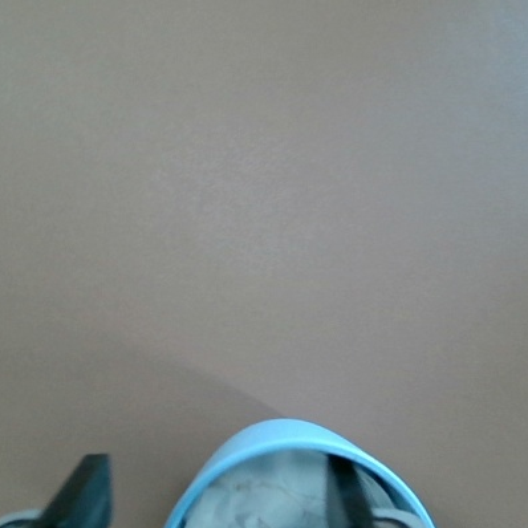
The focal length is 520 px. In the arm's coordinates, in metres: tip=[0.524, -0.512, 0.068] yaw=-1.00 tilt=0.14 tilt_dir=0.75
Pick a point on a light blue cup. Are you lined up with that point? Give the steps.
Light blue cup: pixel (288, 516)
Where the gripper would land: (217, 476)
Error right in the image ≈ 0.022 m
Error up in the image ≈ -0.010 m
Image right, in the arm's axes = (cos(yaw), sin(yaw)) = (cos(-1.00), sin(-1.00)) = (0.540, -0.841)
Image up, in the arm's axes = (-sin(yaw), cos(yaw)) = (0.841, 0.540)
Move = error right × image right + error up × image up = 0.022 × (0.540, -0.841) + (-0.010) × (0.841, 0.540) = (0.003, -0.024) m
Target = tip + move = (0.524, -0.512) + (0.003, -0.024) = (0.527, -0.536) m
Distance to move = √(0.003² + (-0.024)²) = 0.024 m
Lined up (within 0.02 m)? 0.024 ≥ 0.02, so no
